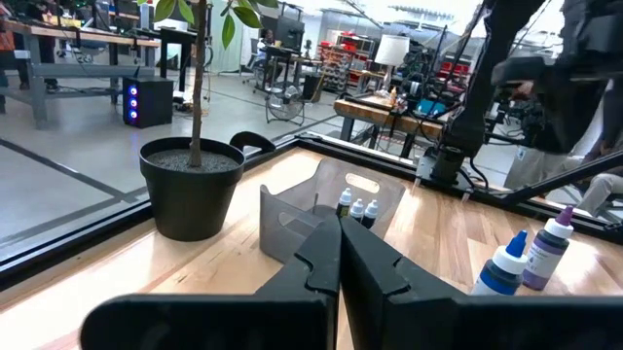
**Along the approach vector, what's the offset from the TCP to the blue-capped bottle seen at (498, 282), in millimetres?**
Approx. 157 millimetres.

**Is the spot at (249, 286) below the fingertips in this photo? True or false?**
True.

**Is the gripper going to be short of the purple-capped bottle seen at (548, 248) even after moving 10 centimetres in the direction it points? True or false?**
True.

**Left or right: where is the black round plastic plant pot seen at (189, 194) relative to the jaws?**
From what I can see, left.

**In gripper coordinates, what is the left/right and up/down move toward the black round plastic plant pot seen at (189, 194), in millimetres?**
You'd move 147 millimetres left and 78 millimetres down.

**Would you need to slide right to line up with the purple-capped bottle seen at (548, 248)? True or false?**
True.

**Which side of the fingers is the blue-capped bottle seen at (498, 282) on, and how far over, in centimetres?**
17.0 centimetres right or so.

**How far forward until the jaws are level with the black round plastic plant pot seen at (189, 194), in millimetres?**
218 millimetres forward.

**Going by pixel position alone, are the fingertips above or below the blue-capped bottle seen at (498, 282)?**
In the photo, the fingertips are above the blue-capped bottle seen at (498, 282).

